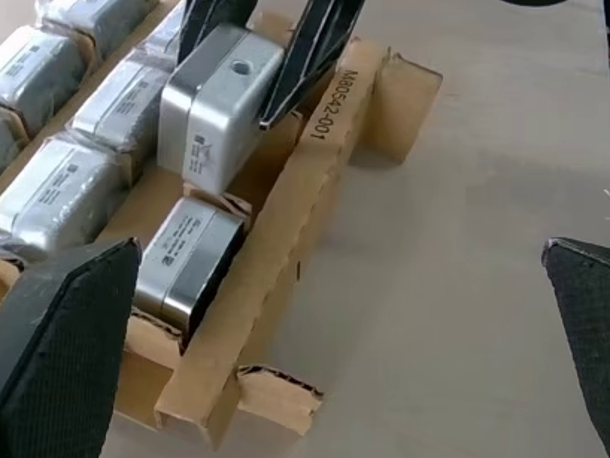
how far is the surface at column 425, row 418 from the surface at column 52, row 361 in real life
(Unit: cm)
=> 14.7 centimetres
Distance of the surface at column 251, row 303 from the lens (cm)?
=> 17.7 centimetres
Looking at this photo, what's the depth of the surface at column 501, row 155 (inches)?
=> 10.4 inches
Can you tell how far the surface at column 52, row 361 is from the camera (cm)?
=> 6.7 centimetres
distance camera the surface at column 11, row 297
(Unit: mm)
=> 73 millimetres
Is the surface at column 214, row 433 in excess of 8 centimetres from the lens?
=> Yes
